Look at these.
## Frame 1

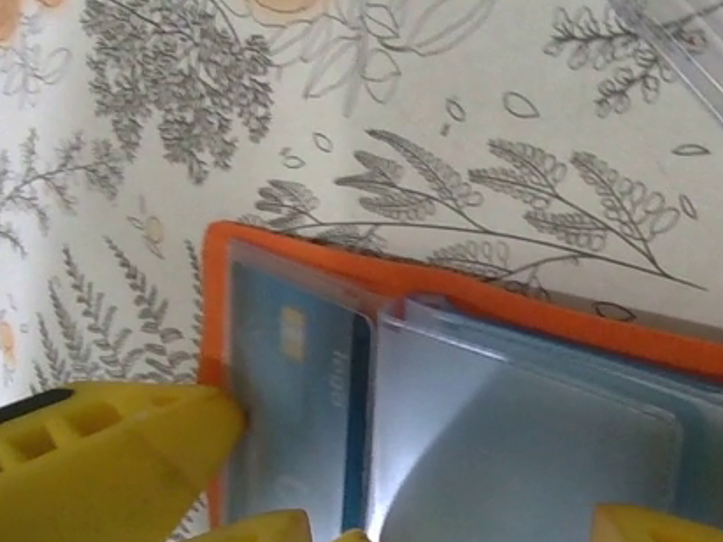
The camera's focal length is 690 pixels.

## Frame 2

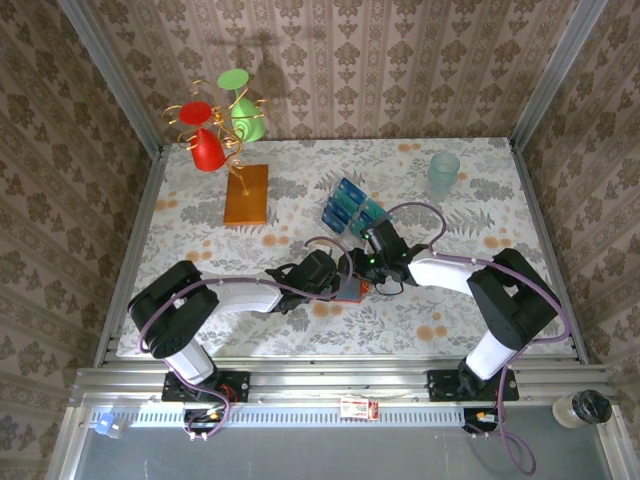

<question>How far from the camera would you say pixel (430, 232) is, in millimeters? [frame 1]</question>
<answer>128 mm</answer>
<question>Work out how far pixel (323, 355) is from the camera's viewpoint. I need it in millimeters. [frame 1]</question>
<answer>148 mm</answer>
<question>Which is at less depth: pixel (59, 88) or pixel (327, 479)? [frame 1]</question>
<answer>Pixel (327, 479)</answer>
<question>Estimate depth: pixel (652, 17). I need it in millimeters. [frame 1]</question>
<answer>94 mm</answer>
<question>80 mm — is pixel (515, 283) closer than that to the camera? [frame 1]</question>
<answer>No</answer>
